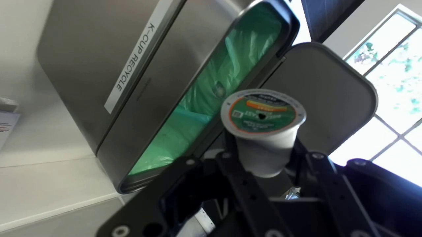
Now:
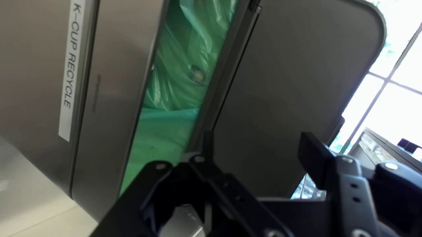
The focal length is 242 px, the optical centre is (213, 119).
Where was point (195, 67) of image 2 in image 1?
[220, 84]
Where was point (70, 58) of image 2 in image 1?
[133, 57]
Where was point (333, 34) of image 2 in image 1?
[335, 96]
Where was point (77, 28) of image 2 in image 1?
[146, 39]
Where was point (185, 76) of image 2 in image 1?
[209, 88]
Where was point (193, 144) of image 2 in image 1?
[198, 142]
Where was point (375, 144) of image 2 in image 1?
hidden
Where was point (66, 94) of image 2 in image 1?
[120, 81]
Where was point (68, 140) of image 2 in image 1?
[109, 112]
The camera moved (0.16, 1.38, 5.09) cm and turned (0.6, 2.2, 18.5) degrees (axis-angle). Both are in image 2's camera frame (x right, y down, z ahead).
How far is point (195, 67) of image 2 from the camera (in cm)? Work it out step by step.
Same point in image 1: (220, 84)
Lens distortion: small
Without the rotation = (220, 84) rotated by (-0.6, -2.2, -18.5) degrees = (200, 88)
Disparity in y = 88 − 67 = 21 px
Pixels from centre = 88 − 119 = -31 px
Depth = (focal length × move down − pixels from centre × move ahead) ÷ disparity = (242 × 1.38 − (-31) × 5.09) ÷ 21 = (333.96 − (-157.79)) ÷ 21 = 491.75 ÷ 21 = 23.4 cm
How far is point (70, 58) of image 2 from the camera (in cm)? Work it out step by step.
Same point in image 1: (133, 57)
Lens distortion: small
Without the rotation = (133, 57) rotated by (-0.6, -2.2, -18.5) degrees = (107, 89)
Disparity in x = 107 − 70 = 37 px
Pixels from centre = 107 − 213 = -106 px
Depth = (focal length × move right − pixels from centre × move ahead) ÷ disparity = (242 × 0.16 − (-106) × 5.09) ÷ 37 = (38.72 − (-539.54)) ÷ 37 = 578.26 ÷ 37 = 15.6 cm
